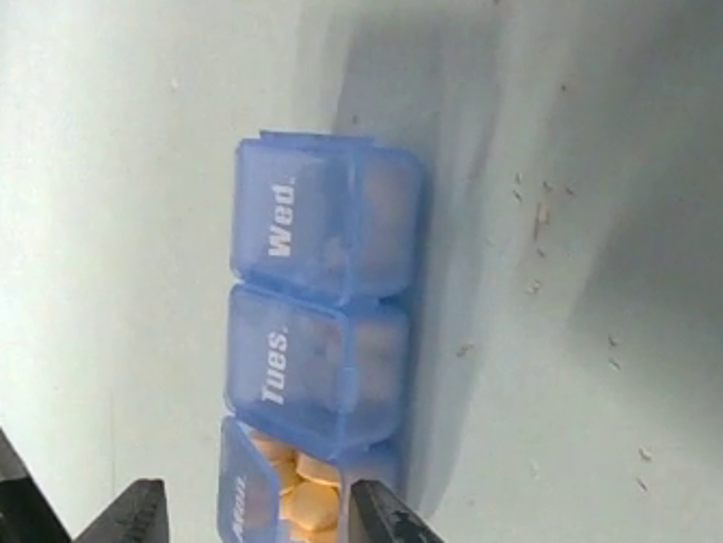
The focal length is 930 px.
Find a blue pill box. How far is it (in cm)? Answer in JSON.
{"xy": [312, 355], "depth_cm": 17.4}
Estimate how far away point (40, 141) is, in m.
0.320
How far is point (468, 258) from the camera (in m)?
0.168
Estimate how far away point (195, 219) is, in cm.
24.3
